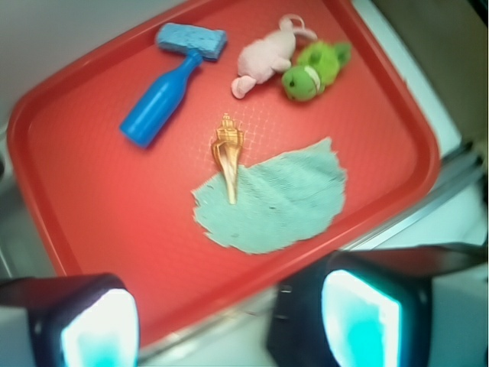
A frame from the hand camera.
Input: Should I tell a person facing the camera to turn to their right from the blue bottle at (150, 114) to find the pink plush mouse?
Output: no
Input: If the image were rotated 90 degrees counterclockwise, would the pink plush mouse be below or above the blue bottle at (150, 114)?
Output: above
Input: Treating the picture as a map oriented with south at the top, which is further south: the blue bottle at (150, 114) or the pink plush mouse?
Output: the pink plush mouse
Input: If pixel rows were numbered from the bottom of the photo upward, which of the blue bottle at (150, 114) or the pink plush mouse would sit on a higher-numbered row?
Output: the pink plush mouse
